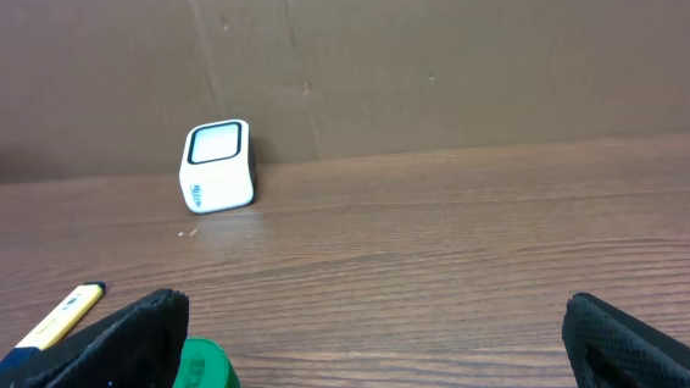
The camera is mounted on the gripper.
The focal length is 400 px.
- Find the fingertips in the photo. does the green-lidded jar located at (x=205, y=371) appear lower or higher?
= lower
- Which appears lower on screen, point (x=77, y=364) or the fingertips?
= point (x=77, y=364)
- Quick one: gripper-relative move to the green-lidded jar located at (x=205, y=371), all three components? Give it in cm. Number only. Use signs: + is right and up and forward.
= (-9.0, -11.2, 7.0)
